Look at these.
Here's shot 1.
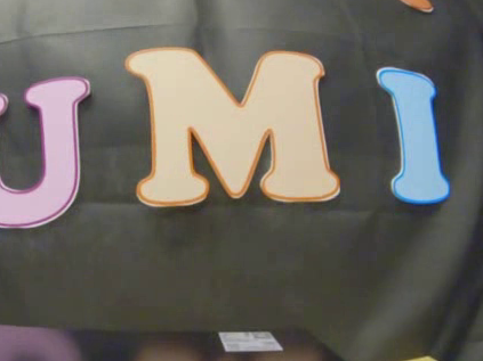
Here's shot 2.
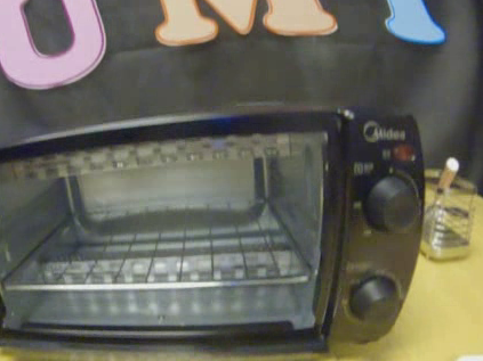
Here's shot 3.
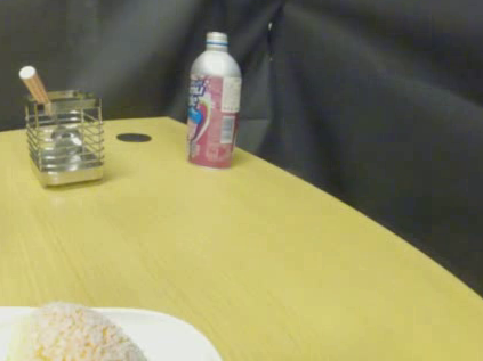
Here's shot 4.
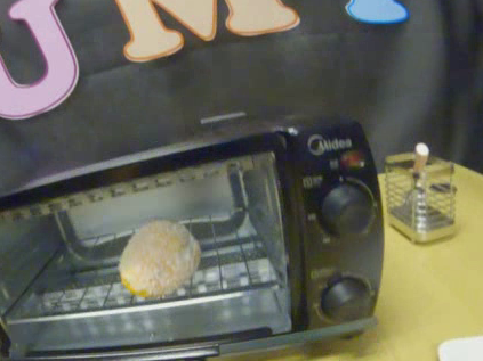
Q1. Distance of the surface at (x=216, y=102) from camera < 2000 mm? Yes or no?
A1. yes

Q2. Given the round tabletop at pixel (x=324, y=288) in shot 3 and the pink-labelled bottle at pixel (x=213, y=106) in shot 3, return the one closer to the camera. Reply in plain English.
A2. Depth-wise, of the round tabletop at pixel (x=324, y=288) in shot 3 and the pink-labelled bottle at pixel (x=213, y=106) in shot 3, the nearer is the round tabletop.

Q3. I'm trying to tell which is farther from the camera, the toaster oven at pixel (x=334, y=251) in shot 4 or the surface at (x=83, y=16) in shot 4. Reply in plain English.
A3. Between the toaster oven at pixel (x=334, y=251) in shot 4 and the surface at (x=83, y=16) in shot 4, the one lying at greater depth is the surface at (x=83, y=16) in shot 4.

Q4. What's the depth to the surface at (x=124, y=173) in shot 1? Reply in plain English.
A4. Measured from the camera, the surface at (x=124, y=173) in shot 1 is 592 mm away.

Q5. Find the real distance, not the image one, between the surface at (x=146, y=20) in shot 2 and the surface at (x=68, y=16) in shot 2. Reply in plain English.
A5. The vector from the surface at (x=146, y=20) in shot 2 to the surface at (x=68, y=16) in shot 2 has a length of 161 mm.

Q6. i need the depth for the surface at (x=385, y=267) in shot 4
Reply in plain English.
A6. The surface at (x=385, y=267) in shot 4 lies at roughly 402 mm from the camera.

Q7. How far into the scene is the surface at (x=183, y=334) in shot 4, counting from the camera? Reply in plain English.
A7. The depth of the surface at (x=183, y=334) in shot 4 is 282 mm.

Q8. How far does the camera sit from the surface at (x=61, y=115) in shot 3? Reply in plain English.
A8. The estimated depth of the surface at (x=61, y=115) in shot 3 from the camera is 339 mm.

